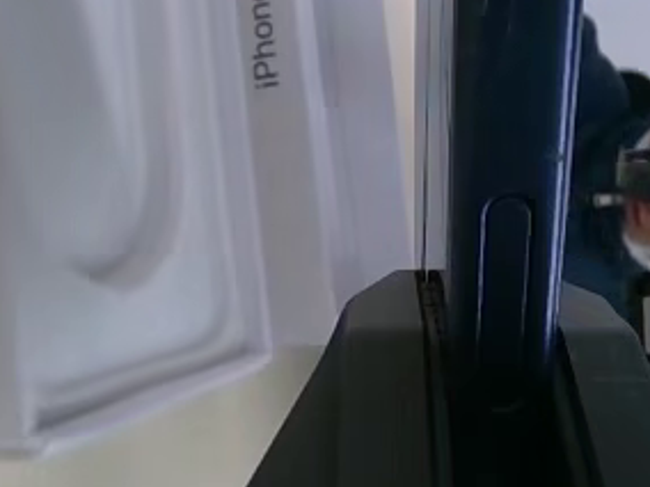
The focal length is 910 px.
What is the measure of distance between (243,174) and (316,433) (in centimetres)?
18.7

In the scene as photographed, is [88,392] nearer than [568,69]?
No

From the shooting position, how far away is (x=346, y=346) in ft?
0.254

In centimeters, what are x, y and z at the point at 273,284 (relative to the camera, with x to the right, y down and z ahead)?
(-1.5, 1.2, 27.1)

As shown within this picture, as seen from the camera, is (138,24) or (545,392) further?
(138,24)

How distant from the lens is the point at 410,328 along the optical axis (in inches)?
3.13

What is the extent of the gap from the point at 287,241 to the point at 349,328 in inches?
7.40

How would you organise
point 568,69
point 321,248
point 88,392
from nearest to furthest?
point 568,69
point 88,392
point 321,248

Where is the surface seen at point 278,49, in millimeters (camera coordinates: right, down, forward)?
(-14, -57, 264)

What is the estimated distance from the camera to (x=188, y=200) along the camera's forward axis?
0.233 m

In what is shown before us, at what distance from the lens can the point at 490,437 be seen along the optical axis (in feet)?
0.237

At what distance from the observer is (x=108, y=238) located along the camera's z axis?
0.640 feet

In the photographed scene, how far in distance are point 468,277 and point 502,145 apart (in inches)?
0.41

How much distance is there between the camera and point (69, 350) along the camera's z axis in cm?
17.9

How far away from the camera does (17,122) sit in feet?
0.558

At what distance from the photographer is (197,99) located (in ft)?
0.796

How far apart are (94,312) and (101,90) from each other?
48 millimetres

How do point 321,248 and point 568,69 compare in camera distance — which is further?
point 321,248

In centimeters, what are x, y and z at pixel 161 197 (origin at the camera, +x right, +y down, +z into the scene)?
(-3.9, -1.1, 21.7)

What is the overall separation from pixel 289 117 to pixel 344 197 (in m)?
0.084

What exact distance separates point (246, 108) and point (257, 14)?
29 millimetres

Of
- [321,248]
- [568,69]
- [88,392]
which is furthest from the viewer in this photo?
[321,248]

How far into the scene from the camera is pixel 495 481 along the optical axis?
2.86 inches
